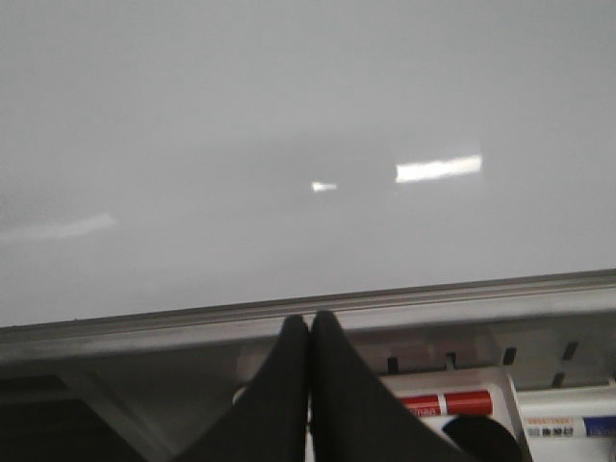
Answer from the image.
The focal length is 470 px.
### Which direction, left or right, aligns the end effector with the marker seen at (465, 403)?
Right.

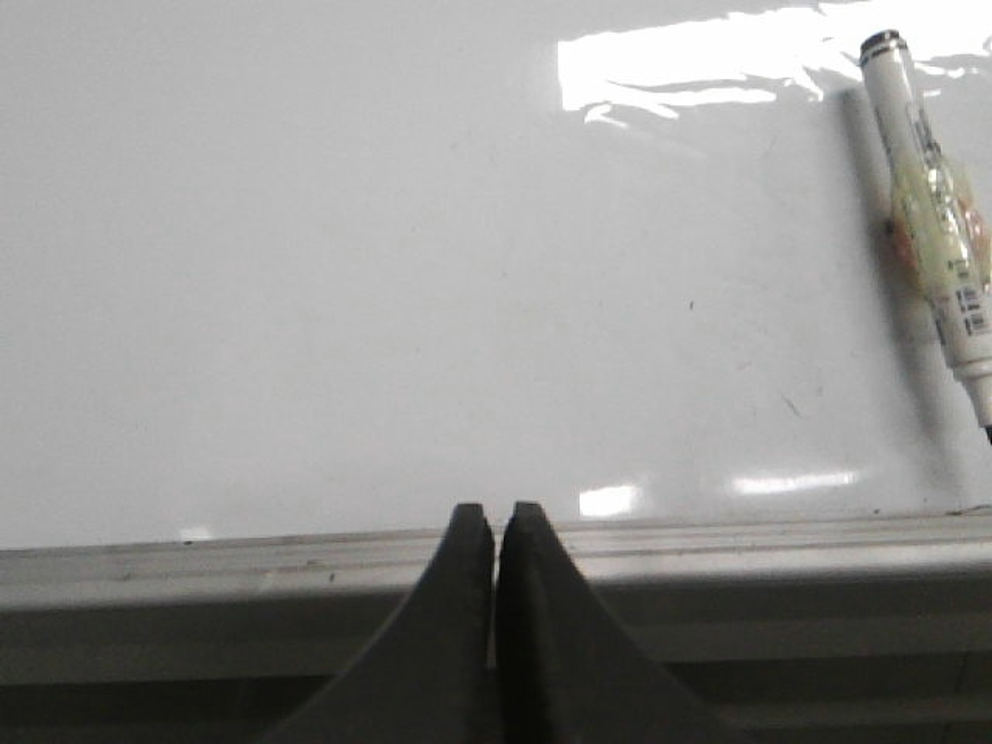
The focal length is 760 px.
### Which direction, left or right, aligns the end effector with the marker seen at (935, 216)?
Right.

